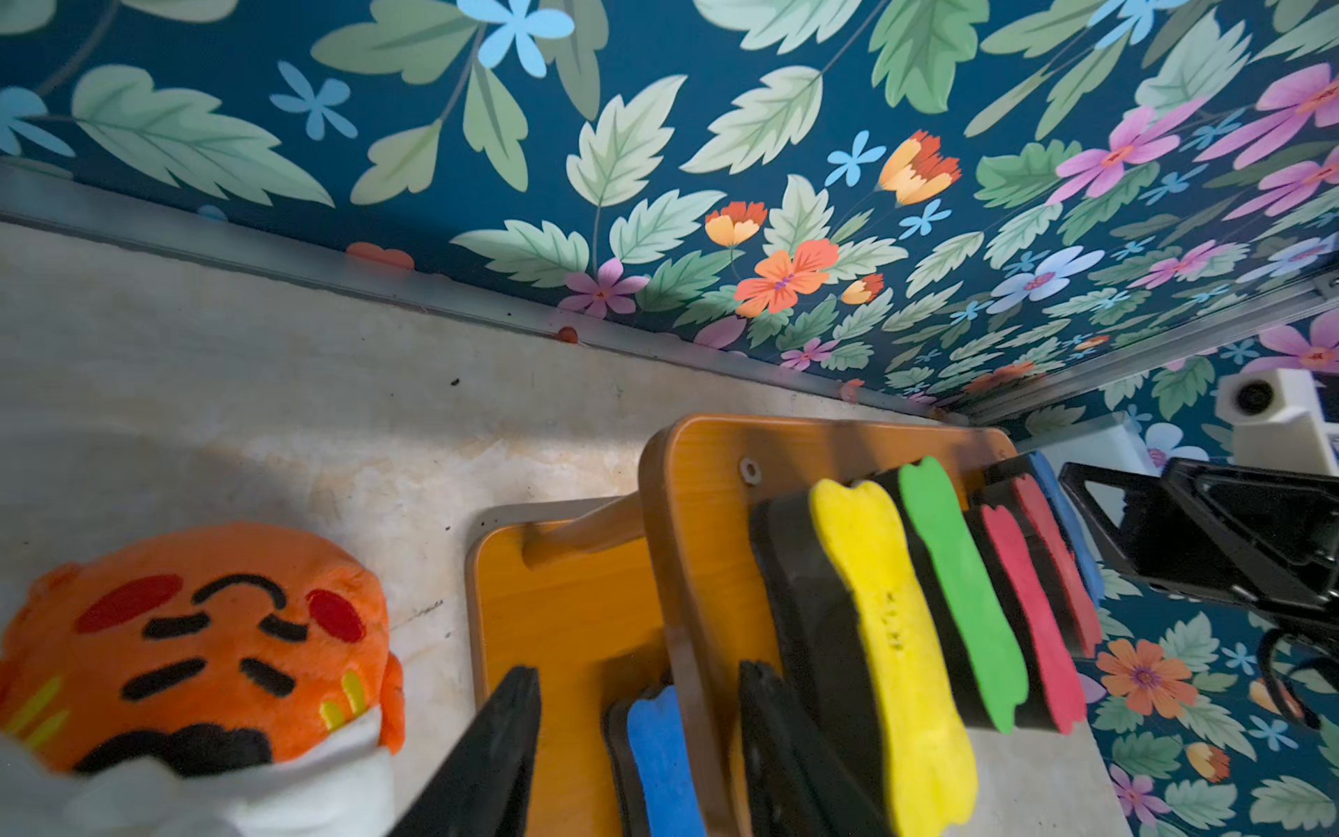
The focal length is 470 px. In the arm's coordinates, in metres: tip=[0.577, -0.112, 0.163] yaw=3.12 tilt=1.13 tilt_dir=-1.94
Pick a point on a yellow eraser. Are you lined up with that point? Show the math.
Yellow eraser: at (891, 637)
Spot straight below the gripper: (446, 706)
Offset right in the picture ≈ 0.046 m
Offset up in the picture ≈ 0.008 m
Picture right, in the arm's axes = (cos(yaw), sin(yaw)) = (cos(3.12), sin(3.12)) = (-1.000, 0.022)
Picture up, in the arm's axes = (-sin(yaw), cos(yaw)) = (-0.022, -1.000)
Move = offset right × picture right + offset up × picture up = 0.046 × (-1.000, 0.022) + 0.008 × (-0.022, -1.000) = (-0.046, -0.007) m
Goal = tip + move = (0.577, -0.112) + (-0.046, -0.007) = (0.531, -0.119) m
Length of the move = √((-0.046)² + (-0.007)²) = 0.047 m
Lined up (within 0.02 m)? 0.047 ≥ 0.02, so no
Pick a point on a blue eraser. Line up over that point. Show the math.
Blue eraser: at (662, 752)
Spot straight below the gripper: (446, 706)
Offset right in the picture ≈ 0.094 m
Offset up in the picture ≈ -0.017 m
Picture right, in the arm's axes = (cos(yaw), sin(yaw)) = (cos(3.12), sin(3.12)) = (-1.000, 0.022)
Picture up, in the arm's axes = (-sin(yaw), cos(yaw)) = (-0.022, -1.000)
Move = offset right × picture right + offset up × picture up = 0.094 × (-1.000, 0.022) + (-0.017) × (-0.022, -1.000) = (-0.094, 0.019) m
Goal = tip + move = (0.577, -0.112) + (-0.094, 0.019) = (0.483, -0.093) m
Length of the move = √((-0.094)² + 0.019²) = 0.096 m
Lined up before moving (within 0.02 m)? 0.096 ≥ 0.02, so no
